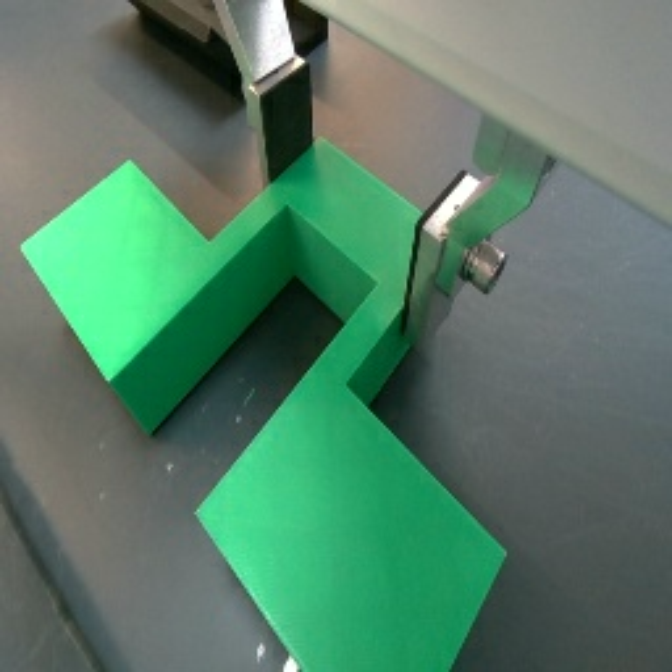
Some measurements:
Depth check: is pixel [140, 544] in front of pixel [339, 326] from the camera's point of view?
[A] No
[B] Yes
B
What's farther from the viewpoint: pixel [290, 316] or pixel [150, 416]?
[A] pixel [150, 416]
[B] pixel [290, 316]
B
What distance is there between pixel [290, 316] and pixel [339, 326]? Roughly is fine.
20 millimeters
